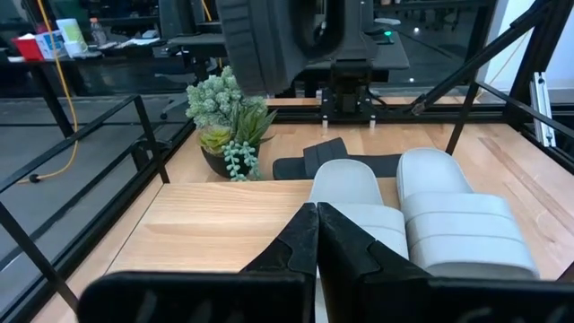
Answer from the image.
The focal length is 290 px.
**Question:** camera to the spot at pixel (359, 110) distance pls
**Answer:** Roughly 679 millimetres.

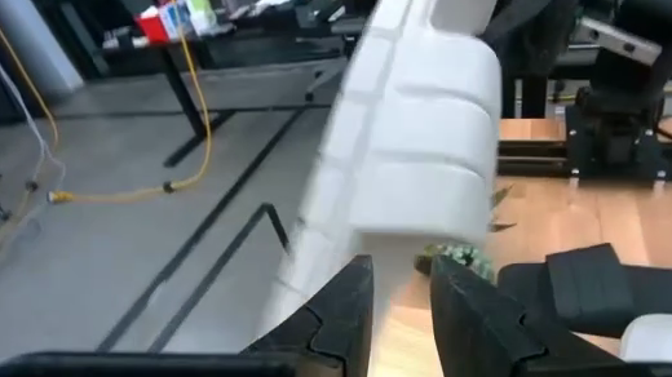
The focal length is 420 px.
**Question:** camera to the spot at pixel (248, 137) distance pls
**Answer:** Roughly 3042 millimetres.

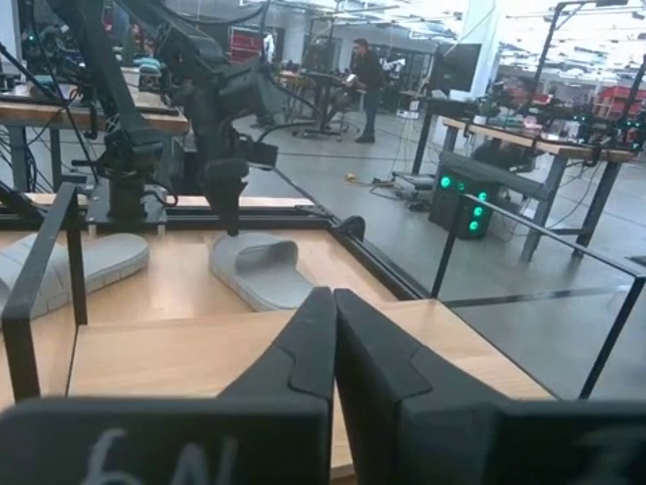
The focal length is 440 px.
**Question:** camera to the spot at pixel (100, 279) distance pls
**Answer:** Roughly 506 millimetres.

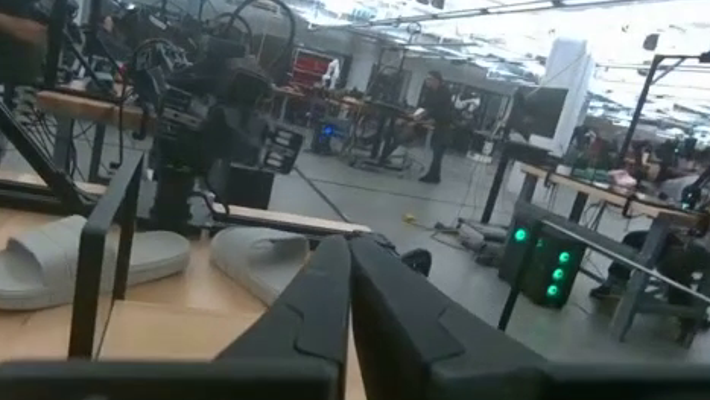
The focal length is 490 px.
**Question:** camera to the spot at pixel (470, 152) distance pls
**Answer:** Roughly 4788 millimetres.

